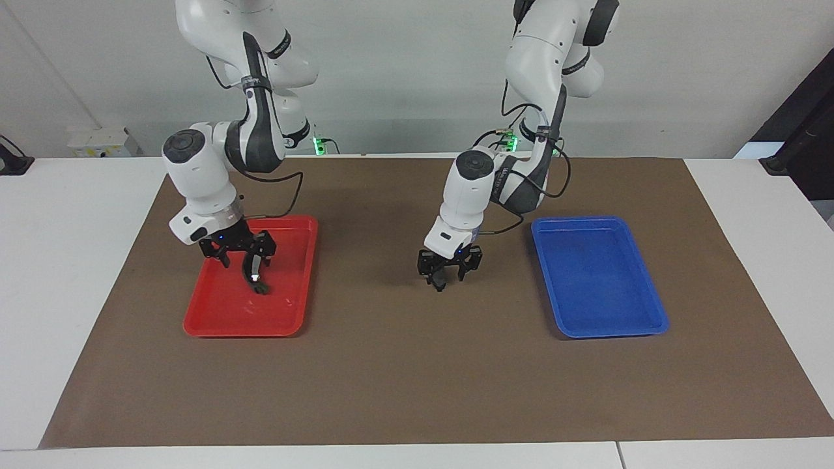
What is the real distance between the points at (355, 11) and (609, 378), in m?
1.454
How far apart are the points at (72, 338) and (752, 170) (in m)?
1.907
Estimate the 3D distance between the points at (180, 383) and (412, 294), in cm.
53.0
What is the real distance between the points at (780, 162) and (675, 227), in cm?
49.0
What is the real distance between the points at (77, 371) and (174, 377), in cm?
20.3
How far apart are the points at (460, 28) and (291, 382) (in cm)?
138.9
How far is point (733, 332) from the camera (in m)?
0.933
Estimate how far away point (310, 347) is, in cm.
89.1
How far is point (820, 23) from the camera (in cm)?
161.3
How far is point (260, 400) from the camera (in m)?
0.824
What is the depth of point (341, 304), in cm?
95.2
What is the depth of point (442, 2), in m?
1.475
